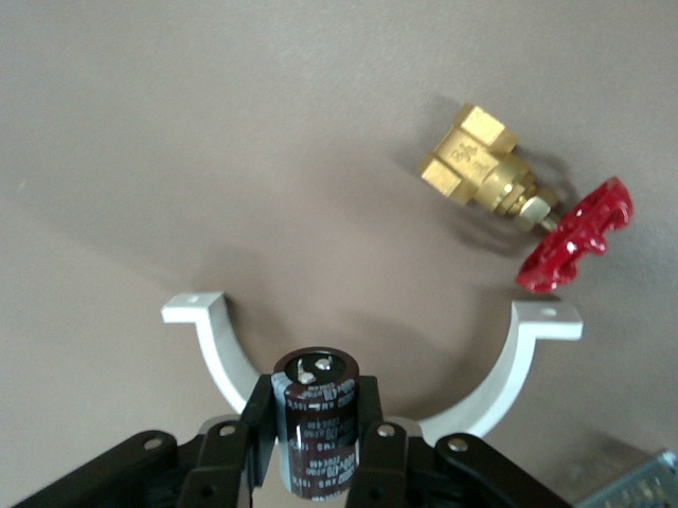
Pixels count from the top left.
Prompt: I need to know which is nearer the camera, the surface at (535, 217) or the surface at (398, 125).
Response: the surface at (535, 217)

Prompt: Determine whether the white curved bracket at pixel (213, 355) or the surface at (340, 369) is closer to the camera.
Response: the surface at (340, 369)

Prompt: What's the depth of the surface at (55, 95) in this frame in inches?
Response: about 8.3 inches

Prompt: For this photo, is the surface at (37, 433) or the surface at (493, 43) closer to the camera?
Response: the surface at (493, 43)

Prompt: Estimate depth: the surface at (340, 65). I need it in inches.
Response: about 7.1 inches

